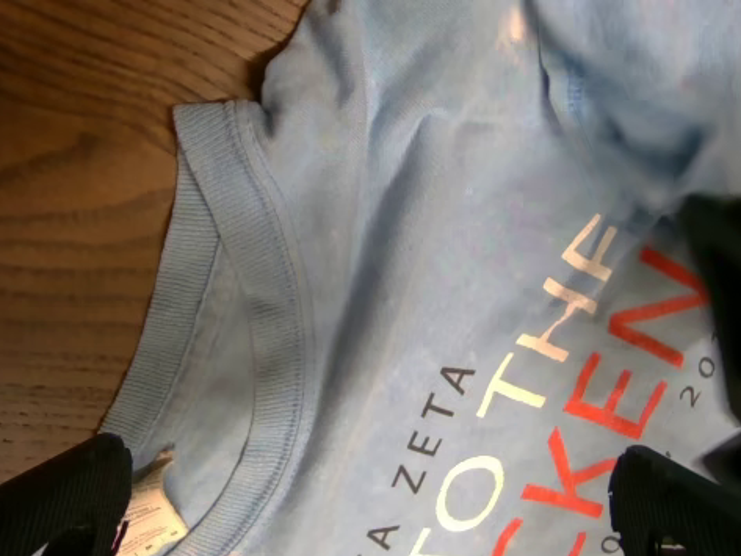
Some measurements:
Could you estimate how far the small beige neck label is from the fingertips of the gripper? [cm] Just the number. 12.1
